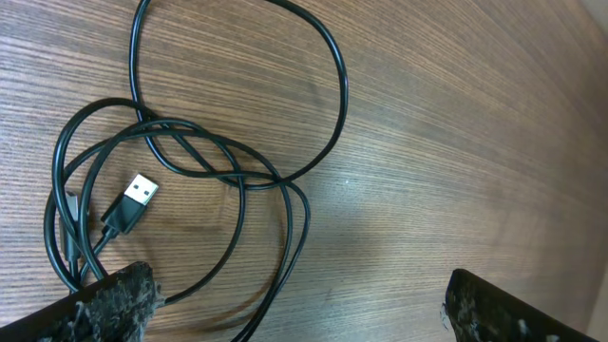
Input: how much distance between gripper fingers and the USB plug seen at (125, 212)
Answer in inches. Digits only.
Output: 4.3
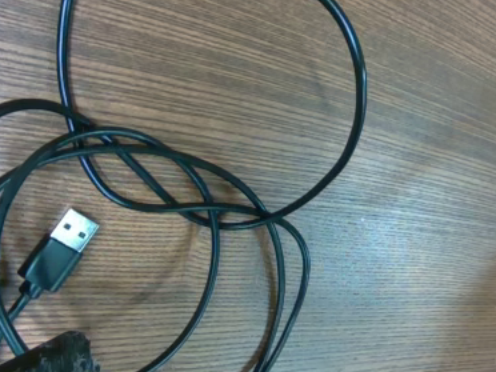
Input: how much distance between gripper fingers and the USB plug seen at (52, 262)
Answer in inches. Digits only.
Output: 4.3
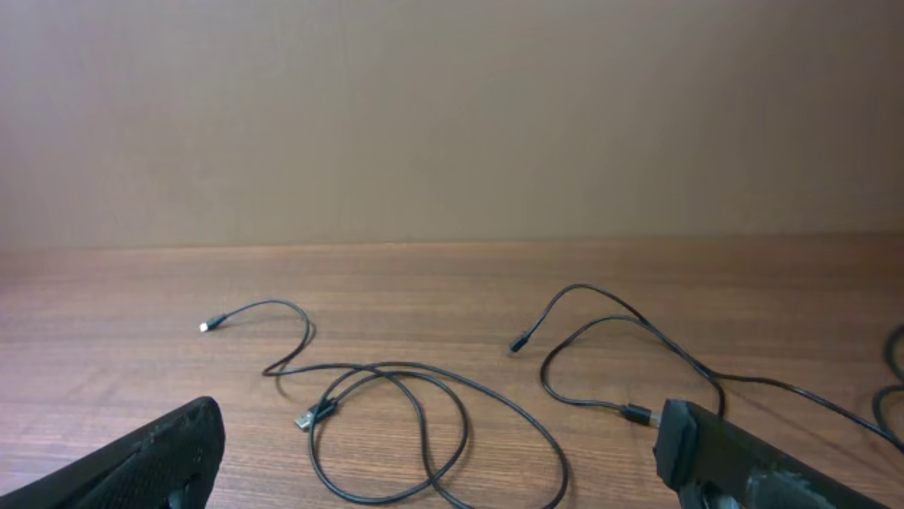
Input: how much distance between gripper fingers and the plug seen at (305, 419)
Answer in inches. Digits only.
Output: 11.7
